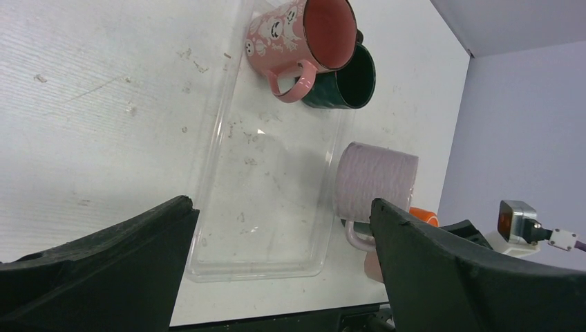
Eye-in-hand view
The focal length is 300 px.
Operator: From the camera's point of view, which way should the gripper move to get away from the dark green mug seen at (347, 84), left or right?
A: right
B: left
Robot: B
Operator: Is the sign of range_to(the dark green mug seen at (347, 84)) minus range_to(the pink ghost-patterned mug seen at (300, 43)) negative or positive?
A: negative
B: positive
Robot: B
